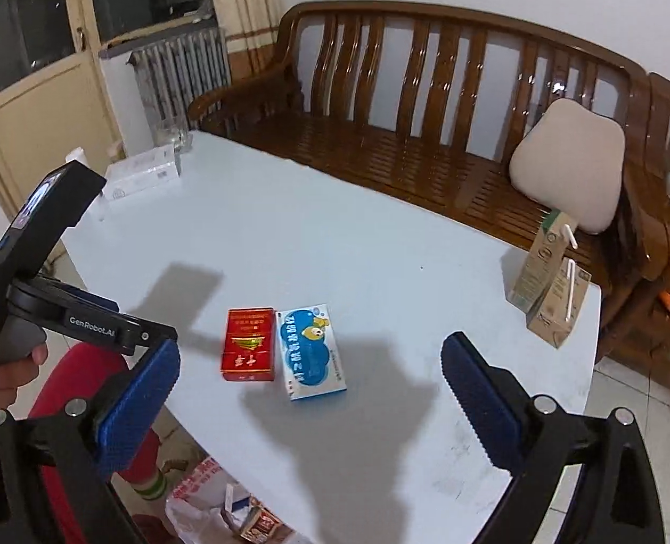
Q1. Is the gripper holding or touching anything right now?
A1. No, its jaws are open and don't appear to be holding or touching anything.

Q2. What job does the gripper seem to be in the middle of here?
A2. It seems to be picking up or sorting small boxes and cartons on a table, though the exact goal isn't clear.

Q3. What's the range from the camera to the white flat box near (143, 174), in cm? Use a full sentence.
A3. The distance between the lens and the white flat box near (143, 174) is 60.8 cm.

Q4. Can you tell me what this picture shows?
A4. Open gripper jaws with blue pads hover over a white table holding a red box, a blue-and-white box, two drink cartons and a white box, with a brown wooden bench and beige cushion behind, and another handheld gripper, a person's hand and red-clothed leg, and a plastic bag at the left and bottom.

Q5. Determine whether the red box near (249, 342) or the beige cushion near (568, 167) is closer to the camera. Use a full sentence.
A5. Of the red box near (249, 342) and the beige cushion near (568, 167), the one in front from the camera's view is the red box.

Q6. I'd like to know which is nearer the camera: the white table near (313, 236) or the blue-and-white box near (310, 351). Use a full sentence.
A6. The nearer to the camera, of the white table near (313, 236) and the blue-and-white box near (310, 351), is the blue-and-white box.

